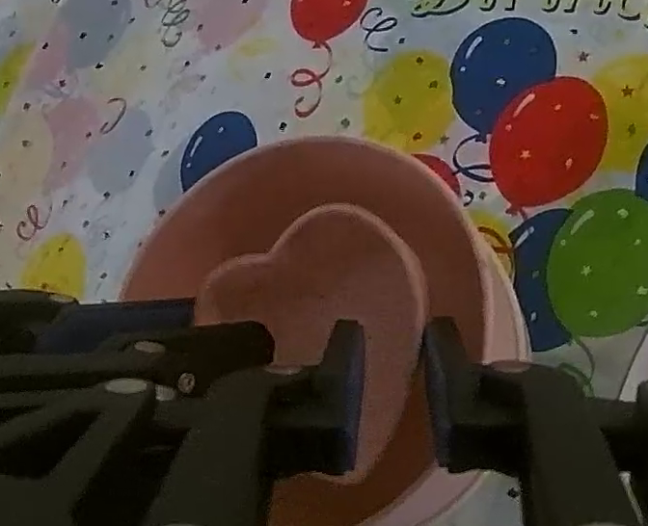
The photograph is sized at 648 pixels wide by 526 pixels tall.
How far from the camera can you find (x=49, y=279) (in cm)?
34.4

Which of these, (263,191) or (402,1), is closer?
(263,191)

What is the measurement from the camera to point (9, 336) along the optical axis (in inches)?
6.90

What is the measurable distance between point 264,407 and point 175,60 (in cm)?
29.2

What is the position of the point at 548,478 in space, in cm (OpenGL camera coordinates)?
(2.3, -2.3, -7.0)

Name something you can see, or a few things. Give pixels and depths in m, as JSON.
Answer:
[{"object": "heart-shaped dish", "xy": [315, 286], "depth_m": 0.174}]

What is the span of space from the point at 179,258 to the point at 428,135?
126mm

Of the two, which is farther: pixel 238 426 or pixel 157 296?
pixel 157 296

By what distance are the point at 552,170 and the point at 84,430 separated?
0.697 feet

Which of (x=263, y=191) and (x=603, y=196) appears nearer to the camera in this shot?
(x=263, y=191)

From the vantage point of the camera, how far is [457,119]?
0.913 ft

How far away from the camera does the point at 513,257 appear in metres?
0.255

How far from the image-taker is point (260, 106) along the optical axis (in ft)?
1.035

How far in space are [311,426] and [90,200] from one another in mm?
280

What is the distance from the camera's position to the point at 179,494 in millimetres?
69

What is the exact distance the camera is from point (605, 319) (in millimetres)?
235

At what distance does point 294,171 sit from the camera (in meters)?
0.184

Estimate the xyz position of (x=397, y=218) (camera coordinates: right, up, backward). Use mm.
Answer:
(17, 11, -169)
